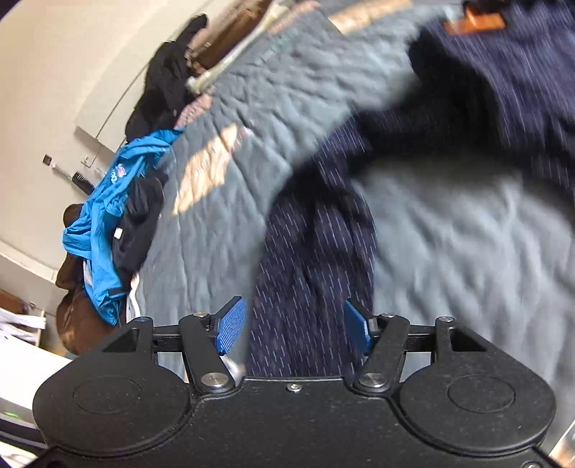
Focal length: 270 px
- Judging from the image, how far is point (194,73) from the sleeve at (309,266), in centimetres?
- 100.8 cm
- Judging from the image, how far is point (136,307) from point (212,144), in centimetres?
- 37.9 cm
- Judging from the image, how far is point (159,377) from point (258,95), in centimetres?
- 56.5 cm
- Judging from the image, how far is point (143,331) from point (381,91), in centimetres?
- 32.7 cm
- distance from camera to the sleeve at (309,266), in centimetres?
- 20.7 cm
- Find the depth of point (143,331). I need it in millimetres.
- 82 mm
